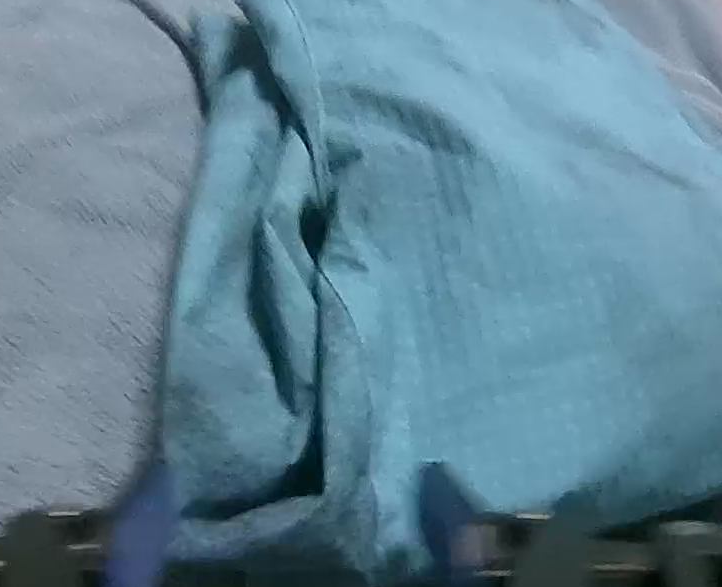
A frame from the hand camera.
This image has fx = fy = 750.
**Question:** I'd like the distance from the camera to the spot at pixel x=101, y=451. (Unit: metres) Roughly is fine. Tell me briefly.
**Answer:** The spot at pixel x=101, y=451 sits about 0.21 m away.

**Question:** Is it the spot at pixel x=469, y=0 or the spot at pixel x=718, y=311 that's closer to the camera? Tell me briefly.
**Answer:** Looks like the spot at pixel x=718, y=311.

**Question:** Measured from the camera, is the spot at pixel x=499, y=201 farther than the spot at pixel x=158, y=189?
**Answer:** no

